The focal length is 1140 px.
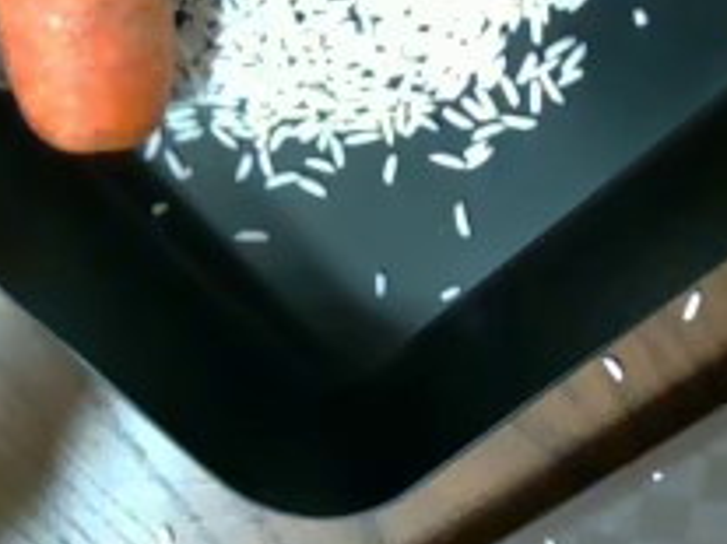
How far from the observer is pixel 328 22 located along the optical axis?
0.22m

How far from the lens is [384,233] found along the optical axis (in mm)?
232

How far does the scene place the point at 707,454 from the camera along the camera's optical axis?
24.7 centimetres

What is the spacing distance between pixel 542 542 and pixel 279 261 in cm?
9.0

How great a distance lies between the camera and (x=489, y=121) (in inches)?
8.70

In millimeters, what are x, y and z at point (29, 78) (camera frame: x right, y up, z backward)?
(-54, 31, -200)

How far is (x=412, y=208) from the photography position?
0.23 meters

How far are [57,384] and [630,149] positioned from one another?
0.13 m

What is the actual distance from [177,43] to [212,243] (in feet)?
0.15

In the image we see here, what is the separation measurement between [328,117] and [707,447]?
110 mm

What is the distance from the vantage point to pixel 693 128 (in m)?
0.22

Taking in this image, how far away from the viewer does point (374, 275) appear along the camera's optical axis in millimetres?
236

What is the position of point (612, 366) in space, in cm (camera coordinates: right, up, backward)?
(5.4, -2.1, -24.2)

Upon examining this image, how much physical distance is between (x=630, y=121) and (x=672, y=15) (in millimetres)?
21

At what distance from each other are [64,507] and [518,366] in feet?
0.39

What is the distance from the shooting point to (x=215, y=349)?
23.6cm

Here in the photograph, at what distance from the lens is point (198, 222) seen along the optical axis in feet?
0.77

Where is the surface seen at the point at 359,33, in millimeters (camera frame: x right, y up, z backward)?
(0, 44, -216)
